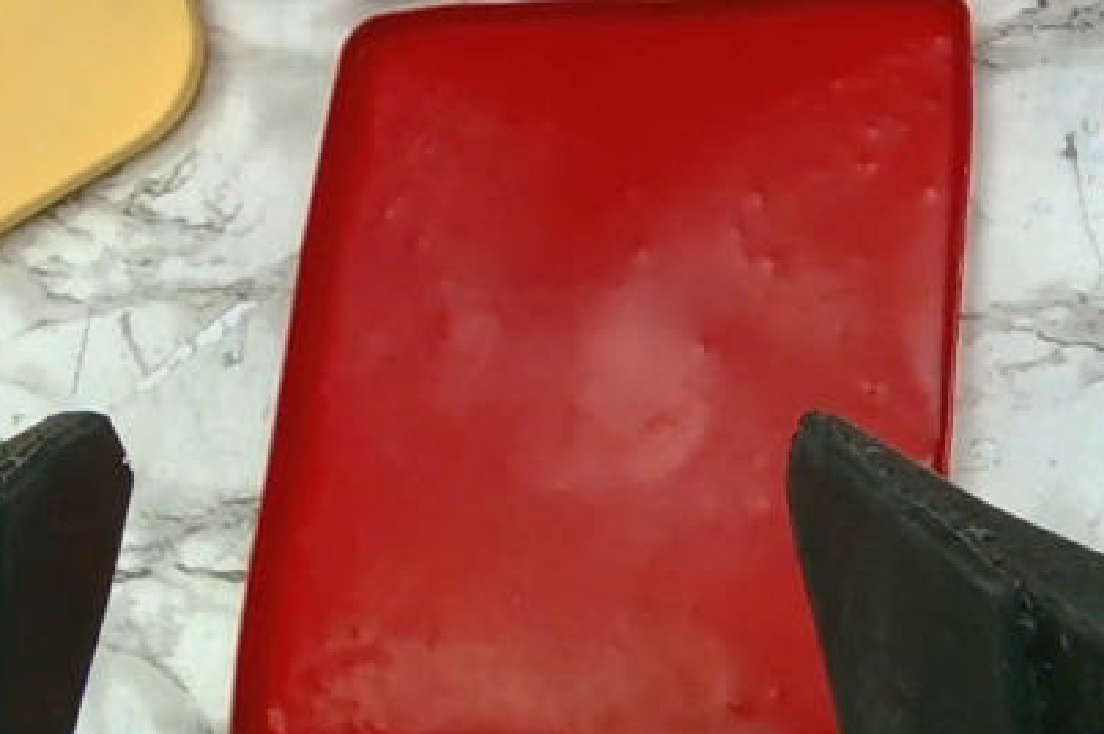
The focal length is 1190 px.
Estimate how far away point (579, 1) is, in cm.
37.7
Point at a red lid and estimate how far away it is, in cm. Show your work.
Position in the image: (642, 423)
Endpoints: (285, 365), (946, 463)
Size in the image = √((946 − 285)² + (463 − 365)²) = 668 px
Real size ≈ 20.2 cm
Depth = focal length × real size ÷ size in the image = 1190 × 20.2 ÷ 668 = 36.0 cm
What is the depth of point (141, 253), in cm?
43.3
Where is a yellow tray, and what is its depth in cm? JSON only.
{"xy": [64, 39], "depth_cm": 47.2}
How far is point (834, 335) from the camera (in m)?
0.327
